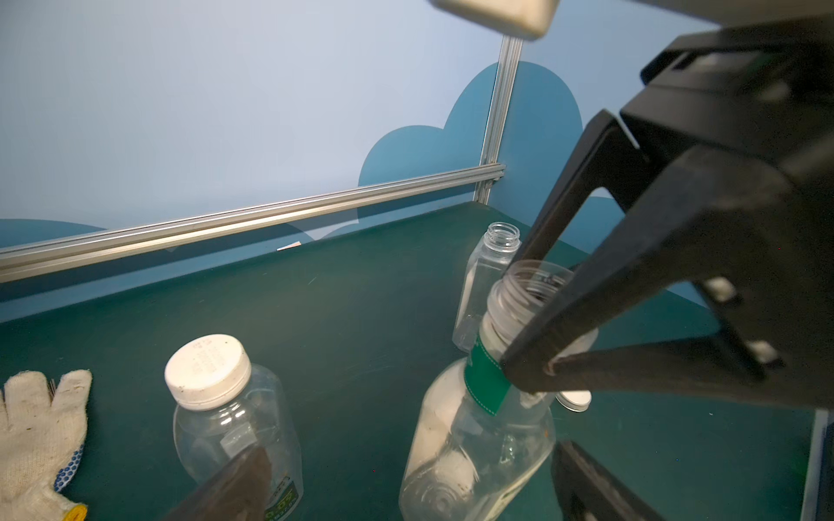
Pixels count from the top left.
Question: If I'm looking through this camera, how far away is the round white cap at (210, 366)?
A) 62 cm
B) 7 cm
C) 31 cm
D) 15 cm
Answer: D

Question: From the wrist camera, does the round white cap at (210, 366) show up left or right of the gripper?
A) left
B) right
Answer: A

